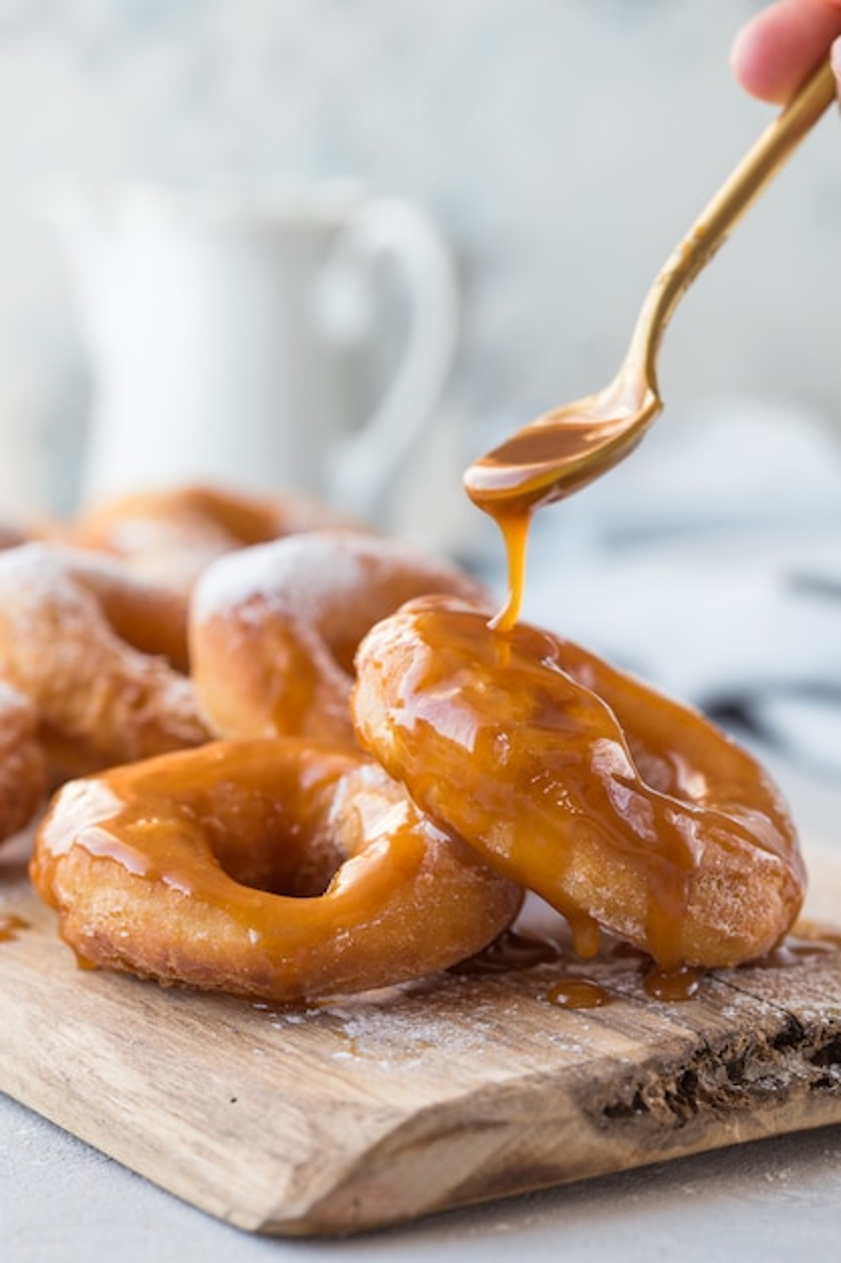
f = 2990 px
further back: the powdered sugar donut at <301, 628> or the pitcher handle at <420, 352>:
The pitcher handle
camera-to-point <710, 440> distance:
89 cm
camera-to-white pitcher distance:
91 cm
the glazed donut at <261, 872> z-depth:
53 cm
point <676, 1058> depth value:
48 cm
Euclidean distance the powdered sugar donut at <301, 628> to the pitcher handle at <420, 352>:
35 cm
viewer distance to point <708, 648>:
76 cm
